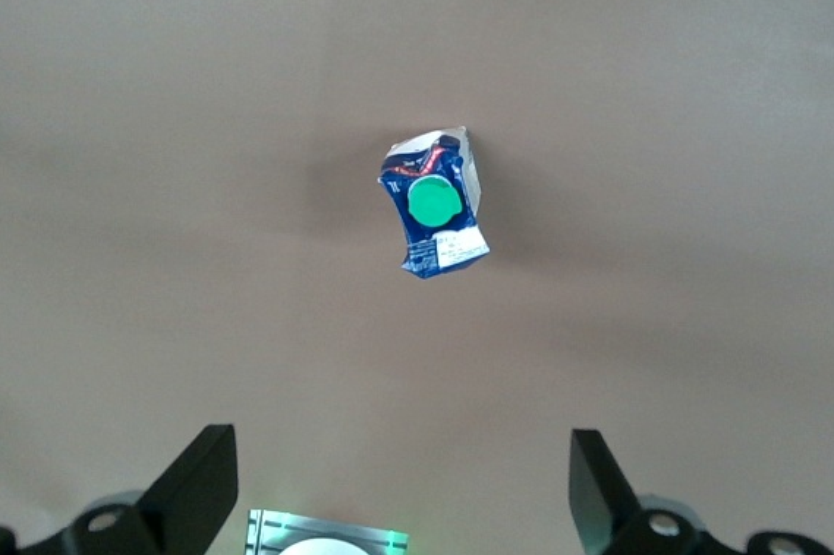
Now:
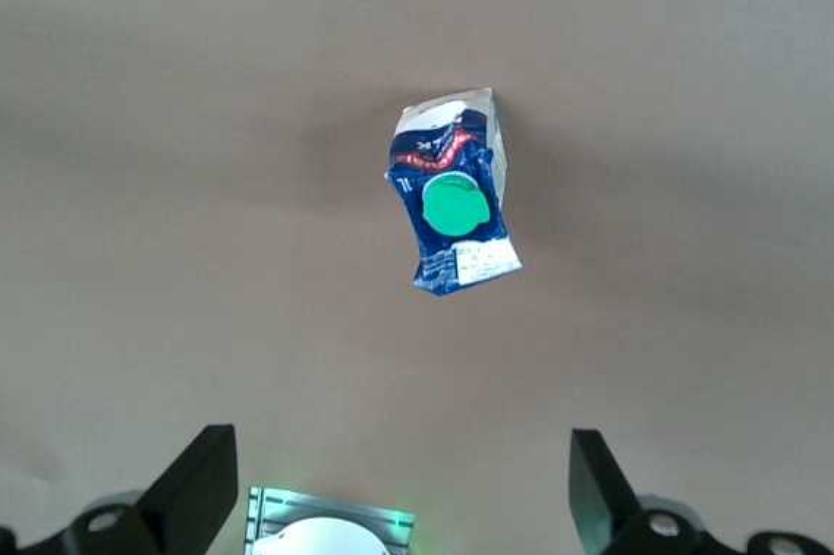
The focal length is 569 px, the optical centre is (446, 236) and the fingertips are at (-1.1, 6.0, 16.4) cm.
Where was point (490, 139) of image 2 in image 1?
[462, 155]
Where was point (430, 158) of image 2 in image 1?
[413, 170]
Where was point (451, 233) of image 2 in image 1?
[431, 224]
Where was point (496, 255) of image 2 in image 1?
[468, 241]
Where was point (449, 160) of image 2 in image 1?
[429, 169]
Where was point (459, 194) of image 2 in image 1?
[437, 190]
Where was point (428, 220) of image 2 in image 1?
[413, 214]
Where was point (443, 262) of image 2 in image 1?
[426, 250]
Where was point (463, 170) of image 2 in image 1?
[440, 174]
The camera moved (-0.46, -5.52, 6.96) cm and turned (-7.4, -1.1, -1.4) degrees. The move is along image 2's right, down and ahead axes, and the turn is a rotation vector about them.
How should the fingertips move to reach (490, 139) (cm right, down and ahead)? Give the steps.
Same point in image 1: (462, 155)
Lens distortion: small
Corrected for the turn = (462, 155) rotated by (7.4, 1.1, 1.4) degrees = (476, 79)
Shift in y = 79 − 139 = -60 px
Pixels from centre = 79 − 236 = -157 px
Depth = (focal length × move down − pixels from centre × move ahead) / shift = (569 × (-5.52) − (-157) × 6.96) / (-60) = (-3140.88 − (-1092.72)) / (-60) = -2048.16 / (-60) = 34.1 cm
Right of the camera = (x − centre x) × depth / focal length = (490 − 446) × 34.1 / 569 = 2.6 cm
Down from the camera = (y − centre y) × depth / focal length = (139 − 236) × 34.1 / 569 = -5.8 cm
Offset = (right, down, depth) − fingertips = (2.6, -5.8, 34.1) − (-1.1, 6.0, 16.4) = (3.7, -11.8, 17.7) cm
Between the fingers? no
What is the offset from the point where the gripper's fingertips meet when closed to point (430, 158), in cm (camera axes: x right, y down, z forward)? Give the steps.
Same point in image 1: (413, 170)
Lens distortion: small
Corrected for the turn = (413, 170) rotated by (7.4, 1.1, 1.4) degrees = (426, 93)
Shift in y = 93 − 158 = -65 px
Pixels from centre = 93 − 236 = -143 px
Depth = (focal length × move down − pixels from centre × move ahead) / shift = (569 × (-5.52) − (-143) × 6.96) / (-65) = (-3140.88 − (-995.28)) / (-65) = -2145.6 / (-65) = 33.0 cm
Right of the camera = (x − centre x) × depth / focal length = (430 − 446) × 33.0 / 569 = -0.9 cm
Down from the camera = (y − centre y) × depth / focal length = (158 − 236) × 33.0 / 569 = -4.5 cm
Offset = (right, down, depth) − fingertips = (-0.9, -4.5, 33.0) − (-1.1, 6.0, 16.4) = (0.2, -10.5, 16.6) cm
Between the fingers? no
